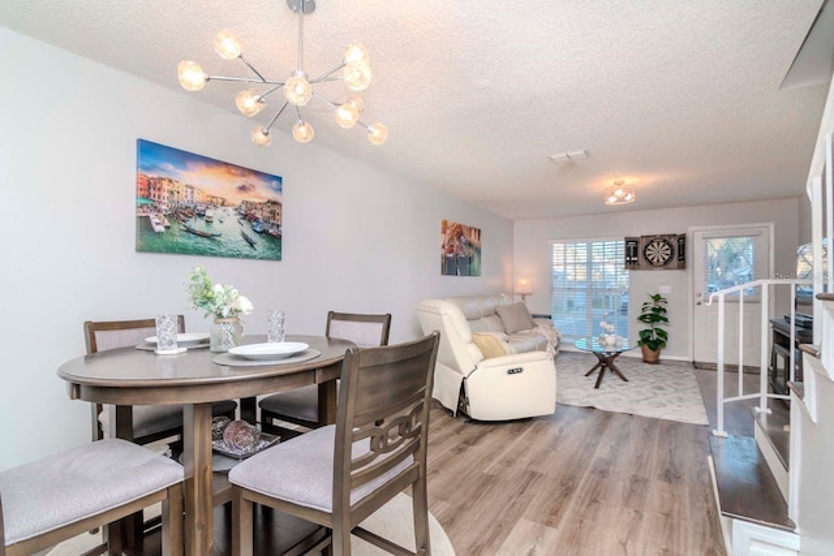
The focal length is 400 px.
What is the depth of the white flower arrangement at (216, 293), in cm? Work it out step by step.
Edges: (189, 276), (251, 314)
True size ≈ 28.8 cm
Size in the image = √((251 - 189)² + (314 - 276)²) = 73 px
Distance from the camera = focal length · true size / size in the image = 400 · 28.8 / 73 = 157.8 cm
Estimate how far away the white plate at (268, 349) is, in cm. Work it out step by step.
Edges: (228, 353), (308, 348)
True size ≈ 29.5 cm
Size in the image = √((308 - 228)² + (353 - 348)²) = 80 px
Distance from the camera = focal length · true size / size in the image = 400 · 29.5 / 80 = 147.5 cm
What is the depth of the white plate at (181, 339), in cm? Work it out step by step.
Edges: (144, 340), (210, 338)
True size ≈ 31.2 cm
Size in the image = √((210 - 144)² + (340 - 338)²) = 66 px
Distance from the camera = focal length · true size / size in the image = 400 · 31.2 / 66 = 189.1 cm
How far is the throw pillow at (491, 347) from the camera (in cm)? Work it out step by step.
Edges: (473, 343), (507, 343)
True size ≈ 29.5 cm
Size in the image = 507 - 473 = 34 px
Distance from the camera = focal length · true size / size in the image = 400 · 29.5 / 34 = 347.1 cm
